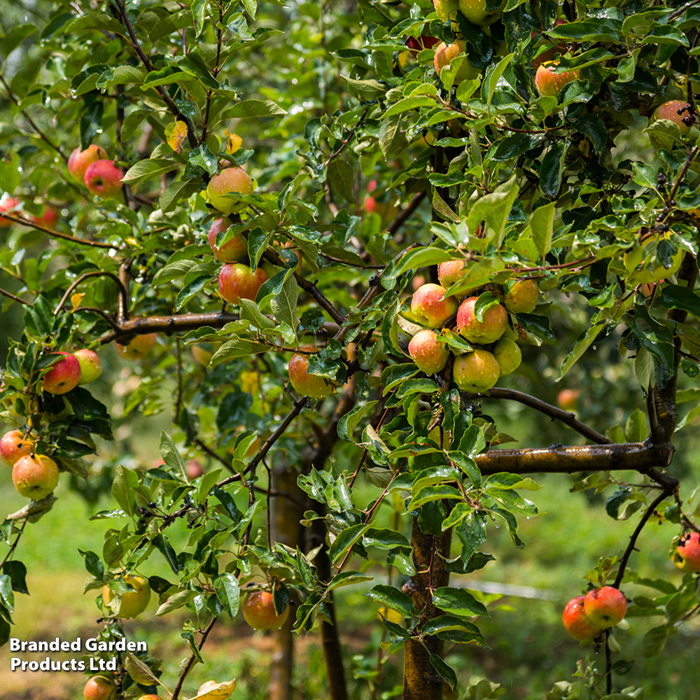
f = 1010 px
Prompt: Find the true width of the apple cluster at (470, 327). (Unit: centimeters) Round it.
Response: Roughly 16 centimeters

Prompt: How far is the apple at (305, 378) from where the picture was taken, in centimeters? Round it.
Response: Roughly 137 centimeters

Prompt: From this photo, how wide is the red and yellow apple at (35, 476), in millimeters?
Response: Roughly 68 millimeters

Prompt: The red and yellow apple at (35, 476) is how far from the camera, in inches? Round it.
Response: Roughly 59 inches

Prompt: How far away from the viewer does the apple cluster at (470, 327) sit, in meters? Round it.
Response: Roughly 1.21 meters

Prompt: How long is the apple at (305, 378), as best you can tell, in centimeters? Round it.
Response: Roughly 7 centimeters

